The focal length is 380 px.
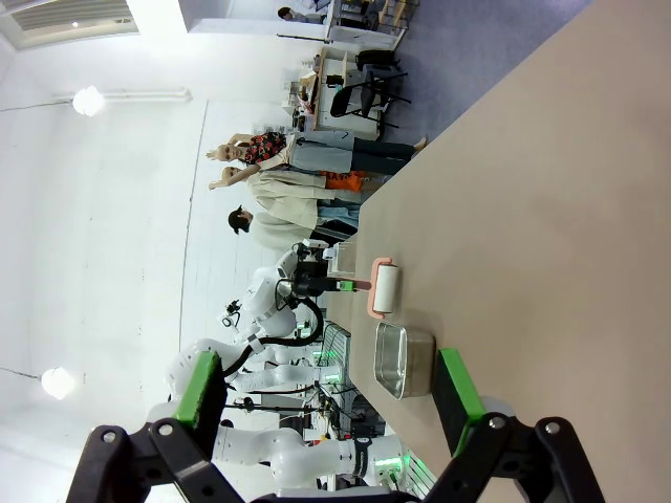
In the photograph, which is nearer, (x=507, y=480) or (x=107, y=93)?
(x=507, y=480)

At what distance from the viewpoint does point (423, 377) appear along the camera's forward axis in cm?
60.5

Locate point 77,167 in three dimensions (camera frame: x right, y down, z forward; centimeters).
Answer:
(-311.4, -111.5, 370.9)

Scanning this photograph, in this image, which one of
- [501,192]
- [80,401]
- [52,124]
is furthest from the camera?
[52,124]

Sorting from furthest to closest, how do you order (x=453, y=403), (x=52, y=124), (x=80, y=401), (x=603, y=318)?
(x=52, y=124), (x=80, y=401), (x=603, y=318), (x=453, y=403)

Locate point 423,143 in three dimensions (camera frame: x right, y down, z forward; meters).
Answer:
(0.702, -0.953, 2.937)

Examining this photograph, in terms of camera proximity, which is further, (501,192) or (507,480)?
(501,192)

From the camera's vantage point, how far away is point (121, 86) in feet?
12.33

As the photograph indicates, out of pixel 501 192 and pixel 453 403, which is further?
pixel 501 192

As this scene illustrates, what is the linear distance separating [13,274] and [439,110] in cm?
488.0

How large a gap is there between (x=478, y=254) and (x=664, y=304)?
12.07 inches

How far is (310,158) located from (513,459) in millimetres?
2958

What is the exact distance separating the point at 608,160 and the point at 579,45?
138mm

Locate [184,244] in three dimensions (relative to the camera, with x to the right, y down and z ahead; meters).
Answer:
(-1.659, -0.168, 3.897)

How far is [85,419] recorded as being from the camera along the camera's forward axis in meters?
3.38

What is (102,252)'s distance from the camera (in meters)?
3.68

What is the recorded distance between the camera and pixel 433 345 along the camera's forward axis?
0.62 metres

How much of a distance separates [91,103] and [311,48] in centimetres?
277.5

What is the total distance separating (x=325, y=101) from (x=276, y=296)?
3.22 meters

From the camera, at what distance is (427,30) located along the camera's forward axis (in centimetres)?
292.9

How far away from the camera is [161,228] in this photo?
12.674 feet

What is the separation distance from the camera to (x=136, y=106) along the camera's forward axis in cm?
396.3

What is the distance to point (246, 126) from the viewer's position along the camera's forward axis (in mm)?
4226
